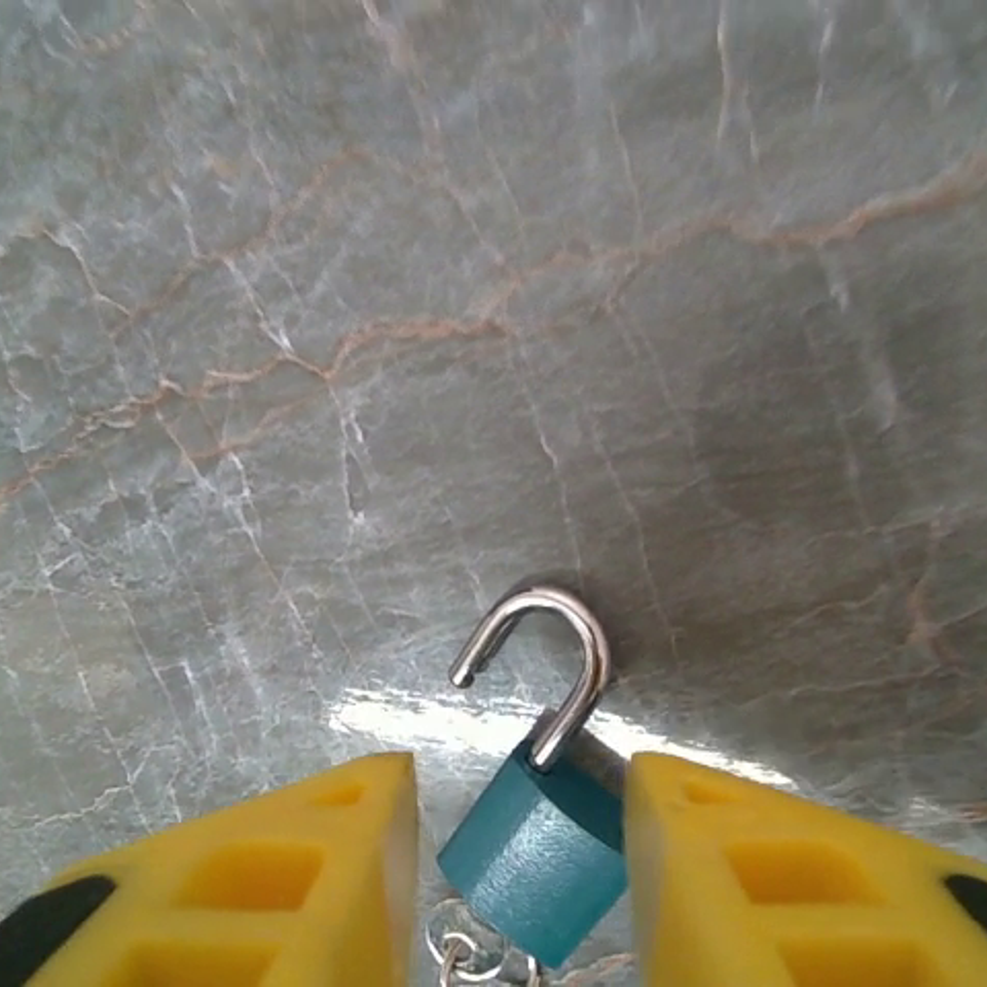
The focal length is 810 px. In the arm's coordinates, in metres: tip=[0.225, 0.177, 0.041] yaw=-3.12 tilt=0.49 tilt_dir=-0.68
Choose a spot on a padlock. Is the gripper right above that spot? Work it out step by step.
Padlock: at (537, 874)
Where the gripper would land: (589, 704)
Error right in the image ≈ -0.004 m
Error up in the image ≈ -0.023 m
Image right, in the arm's axes = (cos(yaw), sin(yaw)) = (cos(-3.12), sin(-3.12)) = (-1.000, -0.022)
Image up, in the arm's axes = (-sin(yaw), cos(yaw)) = (0.022, -1.000)
Move = error right * image right + error up * image up = -0.004 * (-1.000, -0.022) + (-0.023) * (0.022, -1.000) = (0.003, 0.023) m
Goal = tip + move = (0.225, 0.177) + (0.003, 0.023) = (0.228, 0.200) m
Length of the move = sqrt(0.003^2 + 0.023^2) = 0.023 m
Lined up (within 0.02 m)? 0.023 >= 0.02, so no
